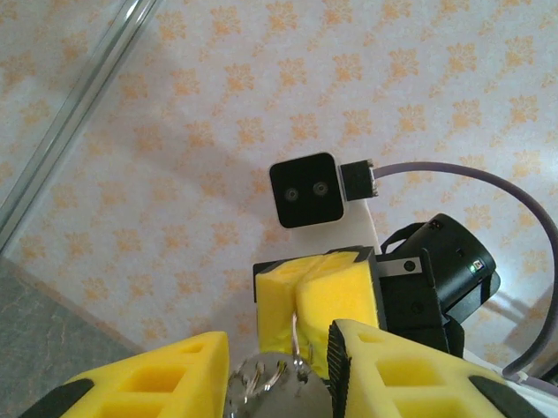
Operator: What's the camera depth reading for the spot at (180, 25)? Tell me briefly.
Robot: Around 23.2 in.
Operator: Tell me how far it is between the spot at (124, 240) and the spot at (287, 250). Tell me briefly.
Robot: About 12.3 in apart.
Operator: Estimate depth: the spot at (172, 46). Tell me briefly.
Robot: It's about 23.5 in away.
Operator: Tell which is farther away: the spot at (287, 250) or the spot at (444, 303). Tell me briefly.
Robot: It's the spot at (287, 250).
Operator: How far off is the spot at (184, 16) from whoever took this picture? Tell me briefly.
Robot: About 23.1 in from the camera.
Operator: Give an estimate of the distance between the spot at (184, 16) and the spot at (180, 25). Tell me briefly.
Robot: Close to 0.6 in.
